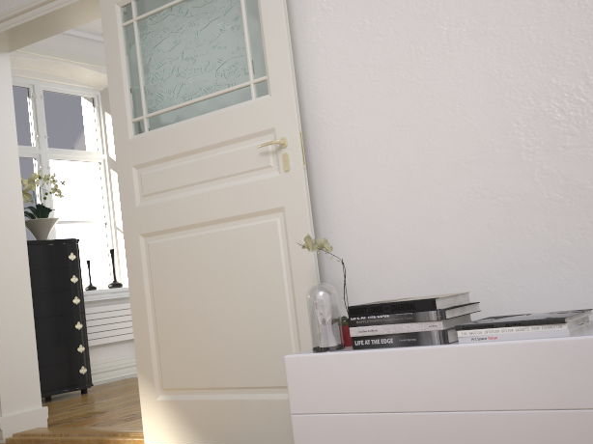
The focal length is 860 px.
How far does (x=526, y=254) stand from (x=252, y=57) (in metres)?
1.35

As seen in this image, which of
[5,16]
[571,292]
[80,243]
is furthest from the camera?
[80,243]

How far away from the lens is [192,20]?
12.1 feet

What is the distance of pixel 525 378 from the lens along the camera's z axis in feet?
8.12

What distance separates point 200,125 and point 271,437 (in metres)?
1.33

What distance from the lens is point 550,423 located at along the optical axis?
8.00ft

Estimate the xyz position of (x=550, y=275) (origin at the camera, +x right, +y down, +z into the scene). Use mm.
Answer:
(876, 184, 2957)

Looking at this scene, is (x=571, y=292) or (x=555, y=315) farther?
(x=571, y=292)

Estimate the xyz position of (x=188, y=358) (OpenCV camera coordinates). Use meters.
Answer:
(-0.47, 0.59, 3.73)

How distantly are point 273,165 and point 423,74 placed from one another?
26.9 inches

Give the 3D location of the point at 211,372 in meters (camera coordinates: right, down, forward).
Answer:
(-0.36, 0.64, 3.64)

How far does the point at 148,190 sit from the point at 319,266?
0.92 m

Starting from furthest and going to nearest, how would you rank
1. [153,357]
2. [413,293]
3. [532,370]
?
[153,357] → [413,293] → [532,370]

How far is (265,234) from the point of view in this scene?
11.3 feet

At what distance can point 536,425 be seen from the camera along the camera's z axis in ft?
8.07

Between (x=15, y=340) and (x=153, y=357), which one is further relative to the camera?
(x=15, y=340)

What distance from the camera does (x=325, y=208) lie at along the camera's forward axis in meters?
3.45

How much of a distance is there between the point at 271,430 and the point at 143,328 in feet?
2.75

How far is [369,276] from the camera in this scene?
3.35 meters

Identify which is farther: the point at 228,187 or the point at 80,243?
the point at 80,243

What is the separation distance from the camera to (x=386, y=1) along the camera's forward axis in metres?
3.30

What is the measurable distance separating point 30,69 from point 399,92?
17.8ft

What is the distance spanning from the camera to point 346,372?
2803mm
